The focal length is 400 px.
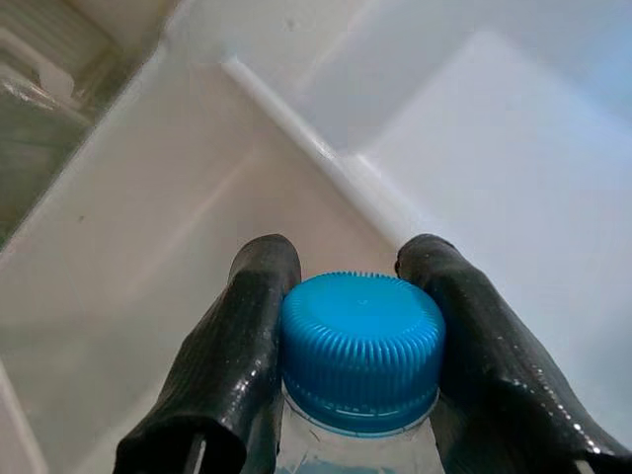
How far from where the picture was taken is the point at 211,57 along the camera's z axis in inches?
8.39

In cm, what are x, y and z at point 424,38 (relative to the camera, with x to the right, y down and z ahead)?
(6.3, -11.4, 22.6)

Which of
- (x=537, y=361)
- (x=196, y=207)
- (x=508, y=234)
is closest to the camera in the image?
(x=537, y=361)

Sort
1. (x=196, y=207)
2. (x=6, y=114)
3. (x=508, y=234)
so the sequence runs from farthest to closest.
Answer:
(x=6, y=114)
(x=196, y=207)
(x=508, y=234)

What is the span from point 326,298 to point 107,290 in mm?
273

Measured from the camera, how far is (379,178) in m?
0.223

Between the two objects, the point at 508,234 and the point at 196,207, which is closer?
the point at 508,234

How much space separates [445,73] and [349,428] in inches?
8.21

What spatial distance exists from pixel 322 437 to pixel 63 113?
1.436 feet

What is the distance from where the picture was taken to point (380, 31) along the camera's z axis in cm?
23.5

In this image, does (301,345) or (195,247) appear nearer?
(301,345)

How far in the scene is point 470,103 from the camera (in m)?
0.212

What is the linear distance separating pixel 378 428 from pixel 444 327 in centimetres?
2.0

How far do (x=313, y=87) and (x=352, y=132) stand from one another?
0.039 m

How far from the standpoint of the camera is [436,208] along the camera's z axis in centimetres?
21.0

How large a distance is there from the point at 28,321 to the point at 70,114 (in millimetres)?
226

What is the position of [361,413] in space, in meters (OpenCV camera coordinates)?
(0.008, 0.028, 0.063)

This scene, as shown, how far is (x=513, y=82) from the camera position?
20.4 centimetres

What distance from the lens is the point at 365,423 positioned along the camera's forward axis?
0.064 m

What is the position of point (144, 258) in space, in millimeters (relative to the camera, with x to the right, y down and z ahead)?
(-124, 16, 289)

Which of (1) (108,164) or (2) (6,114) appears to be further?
(2) (6,114)

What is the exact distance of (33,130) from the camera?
392 millimetres

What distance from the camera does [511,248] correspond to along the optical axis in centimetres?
19.4
